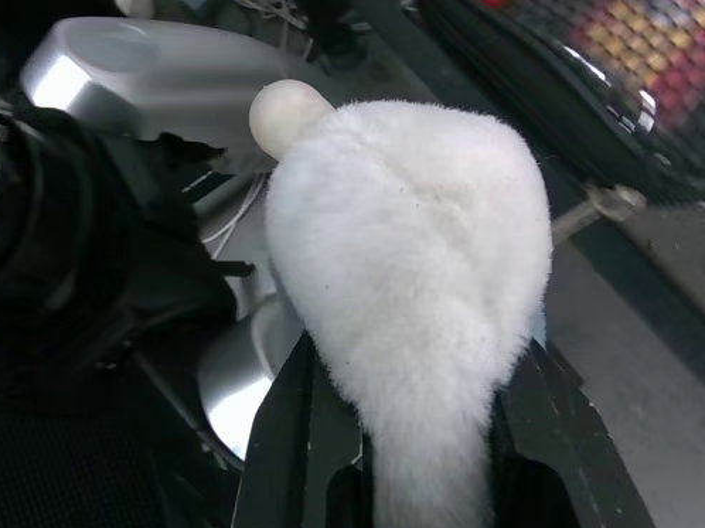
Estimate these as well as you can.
Input: Which sits closer to the camera, point (91, 215) or point (358, 218), in this frame?
Output: Point (358, 218).
Input: What is the true 3D distance from point (358, 218) to point (474, 330)? A rough figure will do.
Output: 20 millimeters.
Input: How far into the scene is point (453, 174), counting from the camera? A rough figure will do.
Output: 74 millimeters.
Input: Give me the depth of point (474, 330). A rough figure will do.
Output: 67 millimeters.
Input: Which one is closer to the lens, point (632, 405) or point (296, 119), in this image?
Output: Point (296, 119).
Input: Next, the distance between point (453, 174) and point (91, 215). A rough figure will do.
Output: 159 millimeters.
Input: How far does the camera sit from point (194, 96)? A rough figure will do.
Output: 344 millimeters.
